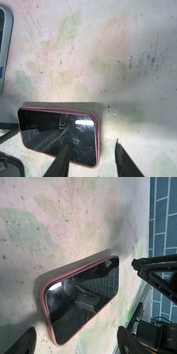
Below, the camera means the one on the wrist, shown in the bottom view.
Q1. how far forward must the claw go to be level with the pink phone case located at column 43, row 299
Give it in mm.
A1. 14

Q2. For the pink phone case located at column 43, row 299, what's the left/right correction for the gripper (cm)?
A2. left by 3.1

